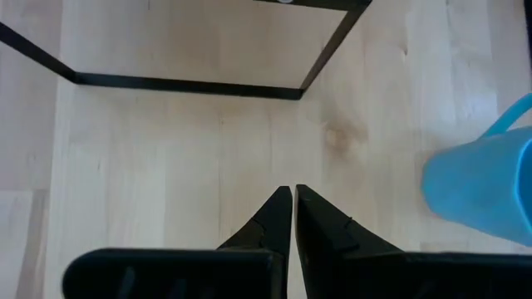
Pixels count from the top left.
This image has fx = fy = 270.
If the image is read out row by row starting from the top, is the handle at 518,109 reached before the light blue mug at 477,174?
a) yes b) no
a

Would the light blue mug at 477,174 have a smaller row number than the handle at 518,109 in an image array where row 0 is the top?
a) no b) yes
a

